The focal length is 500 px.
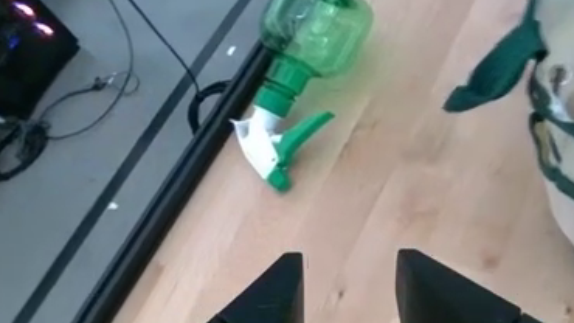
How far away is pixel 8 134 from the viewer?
2178 mm

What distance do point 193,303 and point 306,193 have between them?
4.77 inches

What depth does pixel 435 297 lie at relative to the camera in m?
0.080

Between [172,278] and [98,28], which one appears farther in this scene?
[98,28]

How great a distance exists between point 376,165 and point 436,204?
5.8 cm

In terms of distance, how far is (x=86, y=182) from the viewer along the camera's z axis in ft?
6.117

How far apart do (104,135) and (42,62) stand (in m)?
0.648

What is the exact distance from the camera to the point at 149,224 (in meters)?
0.418

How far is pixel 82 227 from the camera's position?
1.739m

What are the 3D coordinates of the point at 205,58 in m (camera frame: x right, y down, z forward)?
(-0.317, -0.402, 1.991)

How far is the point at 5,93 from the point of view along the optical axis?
2218mm

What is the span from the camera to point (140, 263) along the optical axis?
0.415 meters

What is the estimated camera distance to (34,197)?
1932 millimetres

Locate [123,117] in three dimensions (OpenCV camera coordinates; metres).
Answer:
(-0.641, -0.172, 1.993)

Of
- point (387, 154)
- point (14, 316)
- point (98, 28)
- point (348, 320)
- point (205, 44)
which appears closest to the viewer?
point (348, 320)

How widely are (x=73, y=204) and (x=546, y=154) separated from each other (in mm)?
1827

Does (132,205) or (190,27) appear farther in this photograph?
(190,27)

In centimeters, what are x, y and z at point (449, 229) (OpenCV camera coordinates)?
(10.9, 4.6, 33.4)

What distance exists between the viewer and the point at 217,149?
0.454m

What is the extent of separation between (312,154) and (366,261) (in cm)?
10.8

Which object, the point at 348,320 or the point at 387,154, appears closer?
the point at 348,320

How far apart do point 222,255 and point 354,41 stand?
207 mm

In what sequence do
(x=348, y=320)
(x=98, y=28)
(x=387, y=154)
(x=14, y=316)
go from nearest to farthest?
1. (x=348, y=320)
2. (x=387, y=154)
3. (x=14, y=316)
4. (x=98, y=28)
